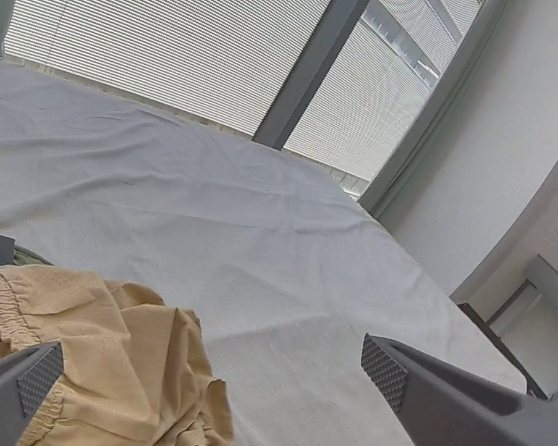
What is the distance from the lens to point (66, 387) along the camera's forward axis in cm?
17.5

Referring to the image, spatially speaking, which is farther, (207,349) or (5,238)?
(207,349)

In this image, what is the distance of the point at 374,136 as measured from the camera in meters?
2.031

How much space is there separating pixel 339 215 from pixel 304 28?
0.927m

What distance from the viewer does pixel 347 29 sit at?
137.7 cm

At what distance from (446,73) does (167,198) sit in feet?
6.719

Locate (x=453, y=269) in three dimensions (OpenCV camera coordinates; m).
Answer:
(1.138, 0.315, 2.027)

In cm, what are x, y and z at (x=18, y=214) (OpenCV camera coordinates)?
(-37.2, -0.4, 36.7)

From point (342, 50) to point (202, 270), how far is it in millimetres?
1399

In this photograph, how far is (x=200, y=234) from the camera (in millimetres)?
629

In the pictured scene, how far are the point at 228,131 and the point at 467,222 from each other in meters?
1.599

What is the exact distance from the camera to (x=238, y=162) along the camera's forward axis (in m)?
1.122

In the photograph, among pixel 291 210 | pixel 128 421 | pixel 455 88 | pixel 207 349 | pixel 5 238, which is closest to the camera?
pixel 128 421

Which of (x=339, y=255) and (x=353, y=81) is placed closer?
(x=339, y=255)

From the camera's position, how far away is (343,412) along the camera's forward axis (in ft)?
1.577

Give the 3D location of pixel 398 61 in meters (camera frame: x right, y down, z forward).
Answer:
(0.735, -0.916, 1.731)

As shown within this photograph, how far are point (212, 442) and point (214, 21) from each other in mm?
1371

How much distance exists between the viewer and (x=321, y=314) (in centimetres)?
65.2

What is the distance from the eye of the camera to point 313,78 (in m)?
1.470

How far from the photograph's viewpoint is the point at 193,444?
266 millimetres

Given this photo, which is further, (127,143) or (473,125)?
(473,125)

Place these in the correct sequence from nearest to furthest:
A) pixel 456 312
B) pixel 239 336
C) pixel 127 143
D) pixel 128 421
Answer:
pixel 128 421 → pixel 239 336 → pixel 127 143 → pixel 456 312

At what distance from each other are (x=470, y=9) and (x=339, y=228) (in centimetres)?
197.9
